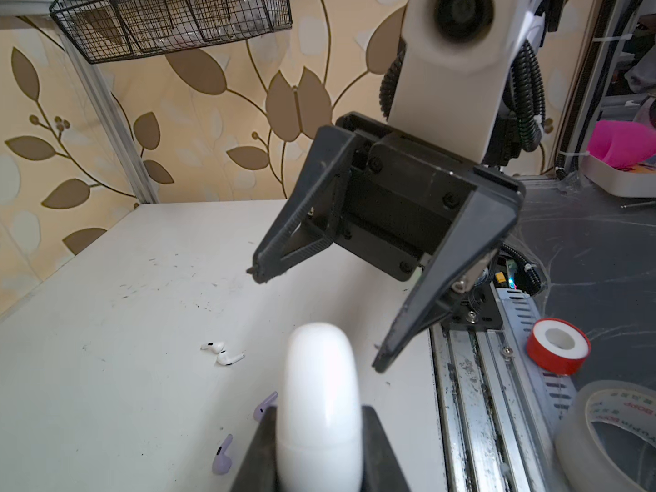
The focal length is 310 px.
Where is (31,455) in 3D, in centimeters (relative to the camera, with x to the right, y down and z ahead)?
(-31.4, 20.8, 31.1)

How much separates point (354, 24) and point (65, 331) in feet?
2.236

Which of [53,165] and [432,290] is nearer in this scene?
[432,290]

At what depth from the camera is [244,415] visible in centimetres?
31.7

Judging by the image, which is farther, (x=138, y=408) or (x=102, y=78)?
(x=102, y=78)

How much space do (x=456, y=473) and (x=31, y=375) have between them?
52.4cm

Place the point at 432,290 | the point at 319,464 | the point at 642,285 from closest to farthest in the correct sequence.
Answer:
the point at 319,464, the point at 432,290, the point at 642,285

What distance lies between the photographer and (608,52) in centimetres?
50.6

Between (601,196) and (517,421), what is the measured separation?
1.549 ft

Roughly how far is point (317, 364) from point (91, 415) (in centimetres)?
39.9

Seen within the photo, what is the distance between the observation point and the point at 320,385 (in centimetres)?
7.9

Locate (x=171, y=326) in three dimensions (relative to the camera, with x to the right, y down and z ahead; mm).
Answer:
(-225, 109, 431)

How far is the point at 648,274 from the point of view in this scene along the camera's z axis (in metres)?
0.398

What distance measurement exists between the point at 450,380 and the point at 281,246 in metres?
0.274

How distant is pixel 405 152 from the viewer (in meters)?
0.151

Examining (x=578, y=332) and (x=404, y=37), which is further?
(x=578, y=332)

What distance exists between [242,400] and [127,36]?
0.650 m

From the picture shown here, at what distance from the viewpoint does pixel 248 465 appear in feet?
0.226

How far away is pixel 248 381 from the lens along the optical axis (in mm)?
349

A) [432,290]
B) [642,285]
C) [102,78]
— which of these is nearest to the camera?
[432,290]

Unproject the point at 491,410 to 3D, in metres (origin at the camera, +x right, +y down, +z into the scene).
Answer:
(0.158, 0.150, 0.296)

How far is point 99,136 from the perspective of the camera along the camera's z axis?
2.339 feet

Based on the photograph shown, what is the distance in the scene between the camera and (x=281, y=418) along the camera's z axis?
77 millimetres
